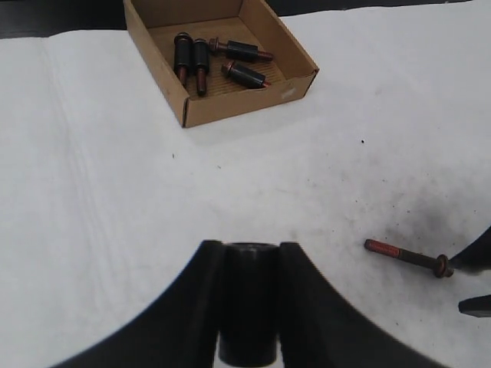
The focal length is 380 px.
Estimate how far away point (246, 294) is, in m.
0.108
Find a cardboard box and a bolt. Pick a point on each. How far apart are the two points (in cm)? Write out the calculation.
Cardboard box: pixel (154, 21), depth ≈ 43.1 cm
Bolt: pixel (235, 50), depth ≈ 42.6 cm
Difference across the image ≈ 9.8 cm
Depth difference = 43.1 - 42.6 = 0.5 cm
Straight-line distance = √(difference across the image² + depth difference²) = √(9.8² + 0.5²) = 9.8 cm
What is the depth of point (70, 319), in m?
0.248
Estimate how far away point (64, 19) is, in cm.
41.2
